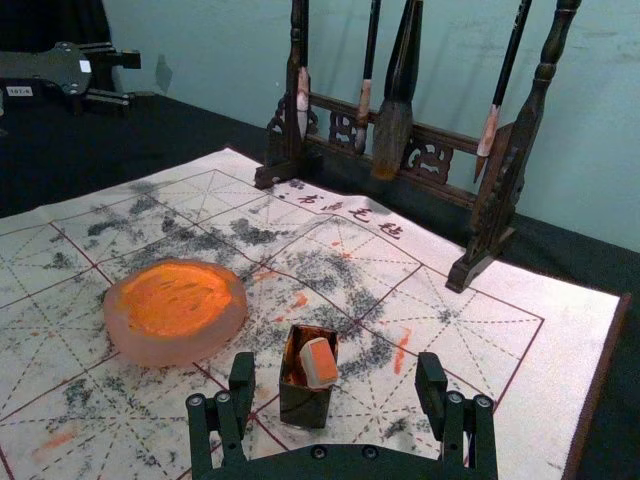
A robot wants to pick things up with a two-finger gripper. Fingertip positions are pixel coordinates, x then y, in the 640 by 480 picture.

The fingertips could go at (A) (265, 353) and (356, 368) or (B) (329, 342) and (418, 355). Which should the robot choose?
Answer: A

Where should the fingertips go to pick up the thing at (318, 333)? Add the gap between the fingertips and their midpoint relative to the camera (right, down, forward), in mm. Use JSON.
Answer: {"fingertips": [[260, 362], [358, 369]], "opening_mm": 50, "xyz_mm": [-4, 65, 202]}

